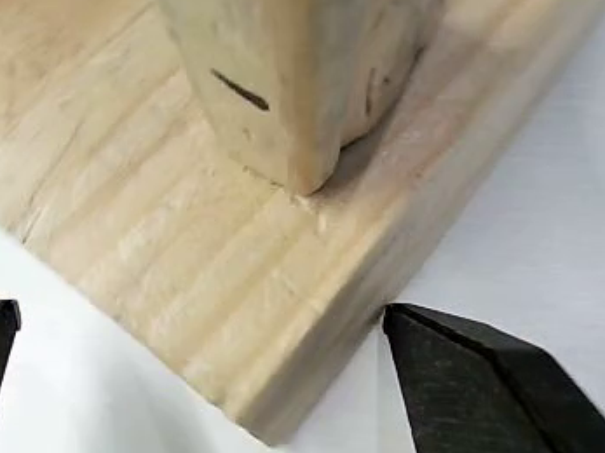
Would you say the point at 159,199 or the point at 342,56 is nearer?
the point at 342,56

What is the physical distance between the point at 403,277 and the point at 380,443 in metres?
0.034

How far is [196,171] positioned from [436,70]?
0.156ft

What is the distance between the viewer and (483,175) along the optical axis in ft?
0.410

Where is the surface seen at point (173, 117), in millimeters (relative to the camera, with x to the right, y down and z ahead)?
(-27, -23, 109)

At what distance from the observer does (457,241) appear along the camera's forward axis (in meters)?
0.122

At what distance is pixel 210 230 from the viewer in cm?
9.6

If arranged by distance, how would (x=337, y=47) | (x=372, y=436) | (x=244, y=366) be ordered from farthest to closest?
(x=372, y=436), (x=244, y=366), (x=337, y=47)

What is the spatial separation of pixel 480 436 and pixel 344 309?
0.105 feet

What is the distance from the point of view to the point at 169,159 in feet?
0.342

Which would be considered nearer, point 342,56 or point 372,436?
point 342,56

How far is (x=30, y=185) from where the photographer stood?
106mm

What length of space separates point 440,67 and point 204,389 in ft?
0.234

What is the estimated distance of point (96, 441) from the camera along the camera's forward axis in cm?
10.8

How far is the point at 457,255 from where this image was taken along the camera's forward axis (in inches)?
4.76

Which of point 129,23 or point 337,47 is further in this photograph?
point 129,23

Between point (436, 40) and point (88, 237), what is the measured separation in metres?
0.075

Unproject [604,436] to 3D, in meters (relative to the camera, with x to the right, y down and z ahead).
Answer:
(0.032, 0.023, 0.062)

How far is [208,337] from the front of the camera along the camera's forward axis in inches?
3.45

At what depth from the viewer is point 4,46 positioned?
12.4 cm

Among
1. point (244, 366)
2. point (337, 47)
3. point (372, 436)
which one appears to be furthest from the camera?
point (372, 436)

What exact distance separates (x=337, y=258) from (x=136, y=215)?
0.040 m

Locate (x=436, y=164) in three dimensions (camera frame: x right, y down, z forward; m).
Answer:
(0.023, -0.010, 0.098)
